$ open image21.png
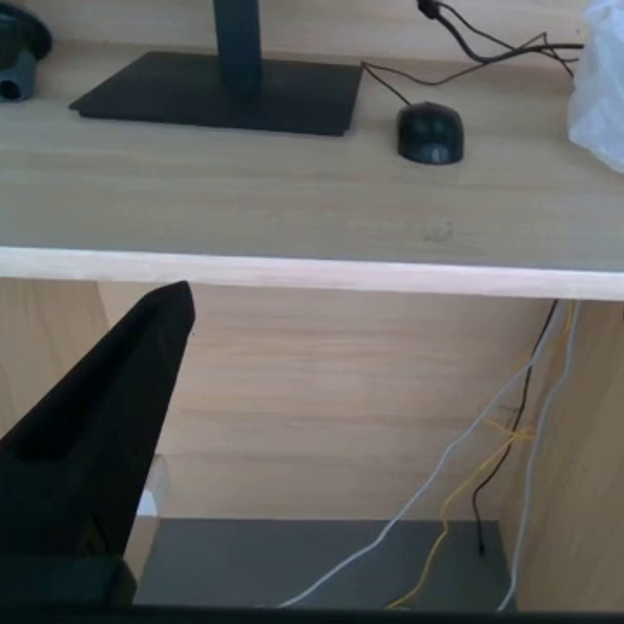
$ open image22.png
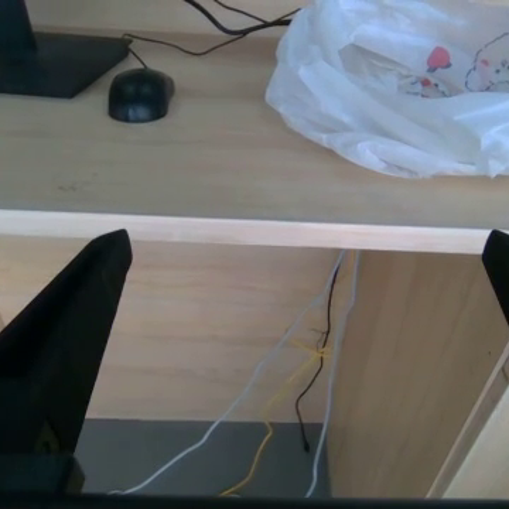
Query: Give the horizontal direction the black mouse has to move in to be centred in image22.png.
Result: right
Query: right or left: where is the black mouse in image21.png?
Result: right
